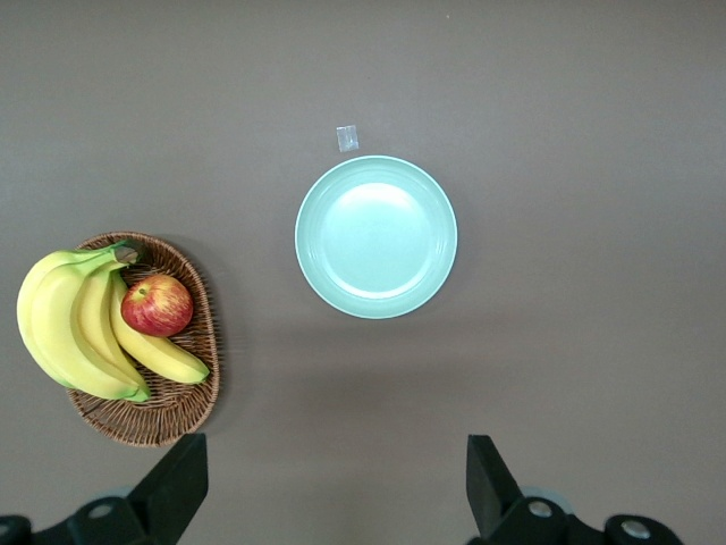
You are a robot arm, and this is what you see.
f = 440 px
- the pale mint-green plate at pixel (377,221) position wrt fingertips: Right by 2 centimetres; up by 10 centimetres; forward by 40 centimetres.
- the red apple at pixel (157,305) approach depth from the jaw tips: 35 centimetres.
